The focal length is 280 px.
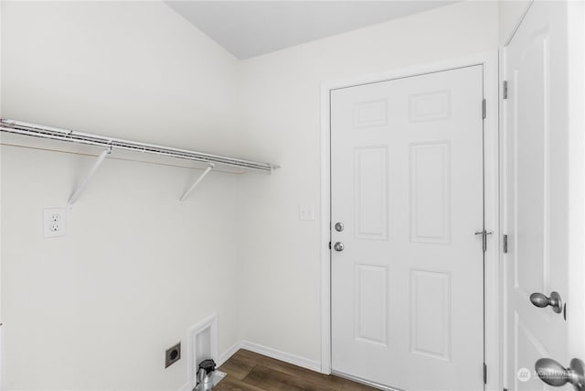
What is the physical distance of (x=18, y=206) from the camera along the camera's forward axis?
3.44ft

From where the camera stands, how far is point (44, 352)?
44.8 inches

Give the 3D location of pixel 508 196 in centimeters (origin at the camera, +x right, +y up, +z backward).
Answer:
(109, 0, -142)

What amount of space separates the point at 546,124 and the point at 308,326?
1.78 m

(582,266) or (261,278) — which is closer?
(582,266)

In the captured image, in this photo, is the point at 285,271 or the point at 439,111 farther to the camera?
the point at 285,271

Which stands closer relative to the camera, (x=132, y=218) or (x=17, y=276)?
(x=17, y=276)

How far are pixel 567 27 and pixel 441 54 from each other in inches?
38.0

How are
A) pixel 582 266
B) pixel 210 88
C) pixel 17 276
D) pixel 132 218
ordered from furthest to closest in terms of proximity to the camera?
1. pixel 210 88
2. pixel 132 218
3. pixel 17 276
4. pixel 582 266

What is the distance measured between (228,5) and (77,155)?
1175mm

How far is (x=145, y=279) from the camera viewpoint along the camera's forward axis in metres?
1.54

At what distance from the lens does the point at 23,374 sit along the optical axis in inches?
42.3

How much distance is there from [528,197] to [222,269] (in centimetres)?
187

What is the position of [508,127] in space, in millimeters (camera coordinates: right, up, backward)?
(1092, 342, -1420)

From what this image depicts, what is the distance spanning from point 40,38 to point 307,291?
1.96 m

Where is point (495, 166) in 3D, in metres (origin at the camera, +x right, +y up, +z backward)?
(1.11, 0.16, -1.53)

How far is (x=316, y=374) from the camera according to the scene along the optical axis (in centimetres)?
196

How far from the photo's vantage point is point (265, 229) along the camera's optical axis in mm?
2209

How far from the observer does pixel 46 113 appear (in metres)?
1.14

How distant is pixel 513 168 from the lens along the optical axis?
134 cm

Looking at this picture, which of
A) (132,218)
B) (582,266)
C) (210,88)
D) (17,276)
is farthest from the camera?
(210,88)

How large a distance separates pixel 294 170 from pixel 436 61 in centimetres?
112

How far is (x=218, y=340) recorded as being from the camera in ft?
6.82
